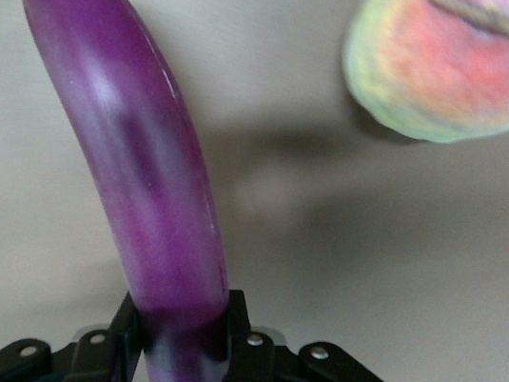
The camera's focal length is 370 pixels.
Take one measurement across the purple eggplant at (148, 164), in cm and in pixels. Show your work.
Actual size ~ 3.5 cm
Endpoints: (95, 182), (199, 147)
Size in the image = sqrt((199 - 95)**2 + (182 - 147)**2) = 110 px
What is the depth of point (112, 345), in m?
0.113
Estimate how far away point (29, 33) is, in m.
0.183
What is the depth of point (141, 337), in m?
0.145
